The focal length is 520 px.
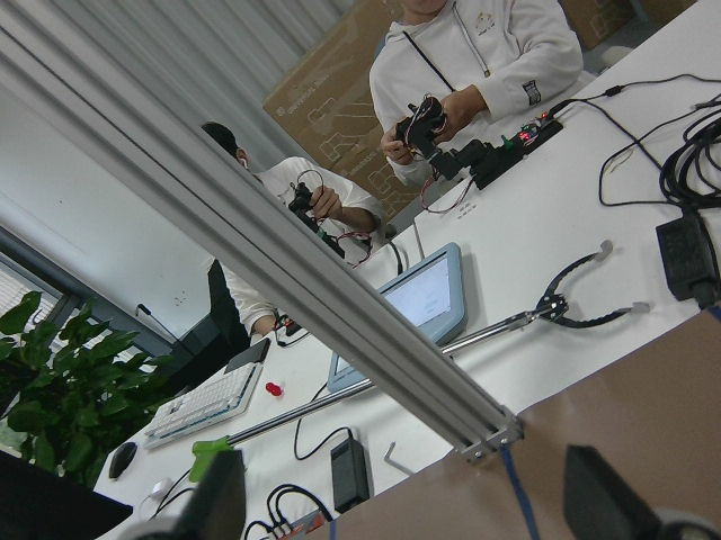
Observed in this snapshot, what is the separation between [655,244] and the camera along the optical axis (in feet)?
2.20

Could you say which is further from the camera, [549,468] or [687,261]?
[687,261]

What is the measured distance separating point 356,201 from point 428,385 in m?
1.12

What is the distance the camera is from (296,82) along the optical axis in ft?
8.88

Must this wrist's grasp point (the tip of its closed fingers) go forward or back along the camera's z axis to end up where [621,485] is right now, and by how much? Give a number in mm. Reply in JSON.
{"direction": "back", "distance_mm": 40}

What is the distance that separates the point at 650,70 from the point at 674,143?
0.24 metres

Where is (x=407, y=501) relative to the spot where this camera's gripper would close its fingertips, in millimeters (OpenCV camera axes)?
(37, 198, 418)

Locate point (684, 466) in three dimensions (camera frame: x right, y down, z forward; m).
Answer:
(0.254, 0.156, 0.412)

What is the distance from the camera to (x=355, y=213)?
1459 mm

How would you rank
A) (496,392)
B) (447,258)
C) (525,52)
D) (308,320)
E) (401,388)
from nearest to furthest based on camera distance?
(308,320), (401,388), (496,392), (447,258), (525,52)

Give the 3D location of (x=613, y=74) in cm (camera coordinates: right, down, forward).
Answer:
(48.0, -37.5, 100.2)

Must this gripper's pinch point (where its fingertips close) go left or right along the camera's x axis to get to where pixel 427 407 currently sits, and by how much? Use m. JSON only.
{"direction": "right", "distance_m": 0.050}

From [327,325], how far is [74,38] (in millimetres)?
267

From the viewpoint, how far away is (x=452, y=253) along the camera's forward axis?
3.015ft

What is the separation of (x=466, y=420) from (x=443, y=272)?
0.42m

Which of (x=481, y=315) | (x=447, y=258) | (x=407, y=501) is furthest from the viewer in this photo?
(x=447, y=258)

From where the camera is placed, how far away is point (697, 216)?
2.067 feet

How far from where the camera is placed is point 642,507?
0.11 metres

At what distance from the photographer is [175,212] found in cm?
38.0

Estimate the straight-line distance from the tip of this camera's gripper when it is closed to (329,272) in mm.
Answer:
260

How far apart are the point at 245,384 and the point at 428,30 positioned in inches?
38.85

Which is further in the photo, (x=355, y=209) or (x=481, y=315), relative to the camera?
(x=355, y=209)

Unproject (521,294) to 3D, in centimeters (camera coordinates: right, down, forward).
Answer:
(23.7, 3.6, 78.5)

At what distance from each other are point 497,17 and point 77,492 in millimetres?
1340

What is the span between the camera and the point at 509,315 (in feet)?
2.53

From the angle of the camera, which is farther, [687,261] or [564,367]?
[564,367]

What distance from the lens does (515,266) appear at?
2.744 feet
